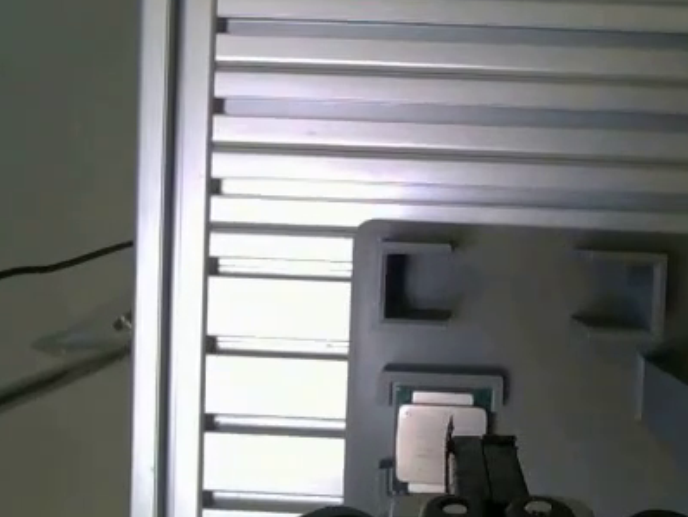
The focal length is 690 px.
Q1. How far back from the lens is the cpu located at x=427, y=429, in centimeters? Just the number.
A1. 31.9

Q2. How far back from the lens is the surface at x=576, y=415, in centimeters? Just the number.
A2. 32.3

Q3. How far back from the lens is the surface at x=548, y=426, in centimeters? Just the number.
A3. 32.6

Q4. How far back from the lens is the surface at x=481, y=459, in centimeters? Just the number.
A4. 14.2

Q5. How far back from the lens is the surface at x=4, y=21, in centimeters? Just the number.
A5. 126.3

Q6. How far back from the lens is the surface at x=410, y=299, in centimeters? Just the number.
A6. 33.2

